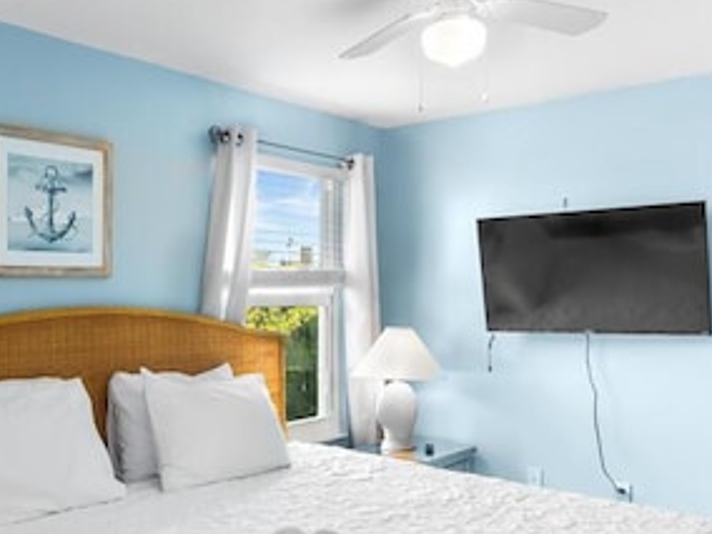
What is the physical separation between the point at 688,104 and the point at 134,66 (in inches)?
99.3

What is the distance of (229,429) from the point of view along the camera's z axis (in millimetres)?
2880

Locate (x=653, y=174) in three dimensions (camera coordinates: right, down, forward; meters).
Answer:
(1.37, -0.42, 4.01)

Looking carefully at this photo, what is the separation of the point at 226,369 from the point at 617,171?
216 centimetres

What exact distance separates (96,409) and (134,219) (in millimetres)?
844

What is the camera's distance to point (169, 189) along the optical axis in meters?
3.41

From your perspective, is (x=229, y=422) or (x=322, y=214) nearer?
(x=229, y=422)

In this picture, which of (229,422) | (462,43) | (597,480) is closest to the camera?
(462,43)

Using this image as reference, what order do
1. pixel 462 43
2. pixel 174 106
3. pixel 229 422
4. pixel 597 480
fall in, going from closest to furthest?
pixel 462 43 → pixel 229 422 → pixel 174 106 → pixel 597 480

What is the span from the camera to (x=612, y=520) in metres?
2.45

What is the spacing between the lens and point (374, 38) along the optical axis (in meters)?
2.49

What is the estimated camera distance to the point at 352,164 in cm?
447

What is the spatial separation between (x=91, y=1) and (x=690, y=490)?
133 inches

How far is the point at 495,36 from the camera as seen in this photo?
3.25 metres

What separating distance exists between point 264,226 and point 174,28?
1326 mm

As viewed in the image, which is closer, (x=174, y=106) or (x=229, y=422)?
(x=229, y=422)

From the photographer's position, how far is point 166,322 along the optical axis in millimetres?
3255

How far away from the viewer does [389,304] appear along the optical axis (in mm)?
4799

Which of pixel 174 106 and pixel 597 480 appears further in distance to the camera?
pixel 597 480

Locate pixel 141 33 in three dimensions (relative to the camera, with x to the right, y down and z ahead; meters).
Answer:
(-0.84, -0.89, 2.97)

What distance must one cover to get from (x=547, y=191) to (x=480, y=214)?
1.25 feet

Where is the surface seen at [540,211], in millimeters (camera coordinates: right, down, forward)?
(923, -269, 4294)

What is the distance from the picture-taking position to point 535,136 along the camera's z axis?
4325 mm
